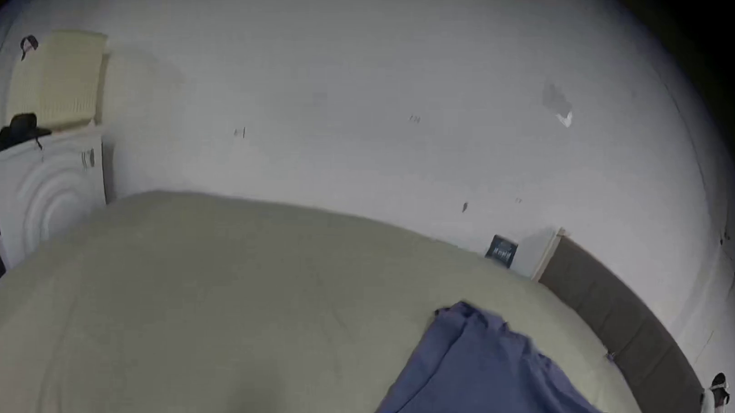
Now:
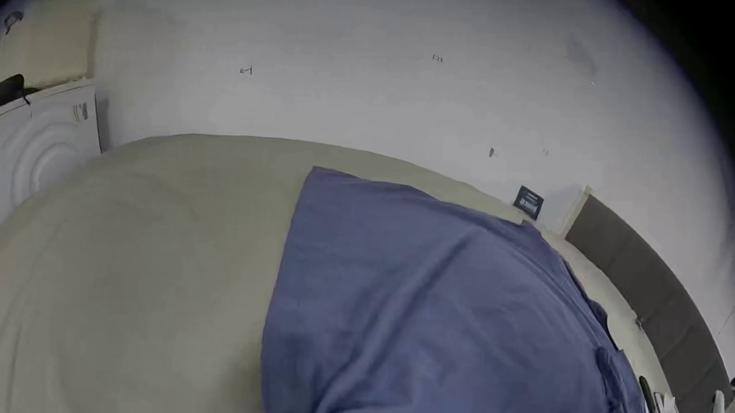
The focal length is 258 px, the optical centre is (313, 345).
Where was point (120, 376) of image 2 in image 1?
out of view
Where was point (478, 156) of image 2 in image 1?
[452, 211]
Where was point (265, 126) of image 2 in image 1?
[257, 188]
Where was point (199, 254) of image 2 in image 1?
[203, 349]
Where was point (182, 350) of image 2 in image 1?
out of view
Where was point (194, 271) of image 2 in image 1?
[200, 365]
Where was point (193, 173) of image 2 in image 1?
[193, 253]
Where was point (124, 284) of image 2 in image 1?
[149, 370]
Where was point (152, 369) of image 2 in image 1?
out of view
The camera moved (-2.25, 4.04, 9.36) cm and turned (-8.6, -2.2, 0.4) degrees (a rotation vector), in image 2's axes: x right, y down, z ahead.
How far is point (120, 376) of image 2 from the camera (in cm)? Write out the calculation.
Same point in image 1: out of view, so can't triangulate
Depth by eye ≈ 12.6 cm
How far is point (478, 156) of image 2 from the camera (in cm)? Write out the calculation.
Same point in image 1: (452, 211)
Lens distortion: too large to triangulate
Depth by eye ≈ 70.4 cm
